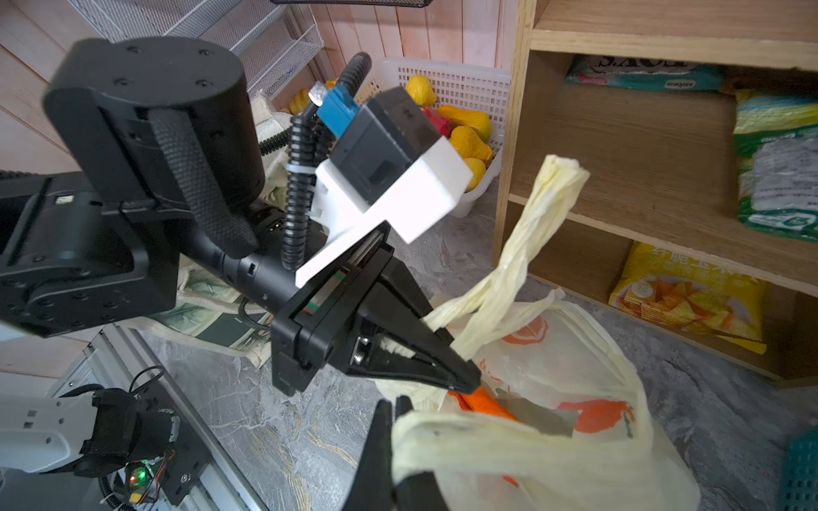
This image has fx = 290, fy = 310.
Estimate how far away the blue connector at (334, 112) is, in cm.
10.7
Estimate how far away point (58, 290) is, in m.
0.137
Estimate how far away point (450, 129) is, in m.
0.508
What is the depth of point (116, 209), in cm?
13.7
